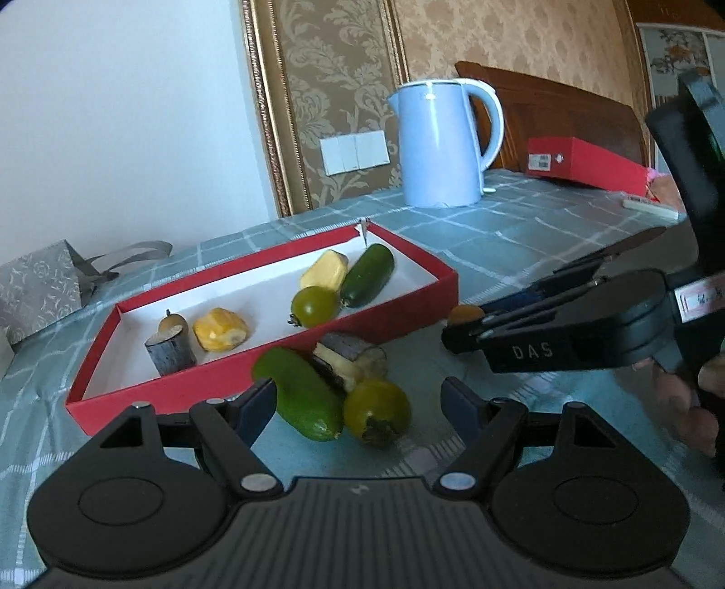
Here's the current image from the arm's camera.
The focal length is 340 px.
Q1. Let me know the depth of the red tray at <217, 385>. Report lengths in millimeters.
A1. 204 millimeters

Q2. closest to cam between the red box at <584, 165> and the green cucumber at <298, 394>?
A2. the green cucumber

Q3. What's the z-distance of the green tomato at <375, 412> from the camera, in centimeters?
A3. 15.5 centimeters

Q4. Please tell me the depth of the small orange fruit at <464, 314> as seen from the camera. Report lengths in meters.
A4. 0.214 meters

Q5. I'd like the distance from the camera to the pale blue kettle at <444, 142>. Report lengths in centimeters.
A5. 52.4 centimeters

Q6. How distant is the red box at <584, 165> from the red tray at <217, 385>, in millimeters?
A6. 757 millimeters

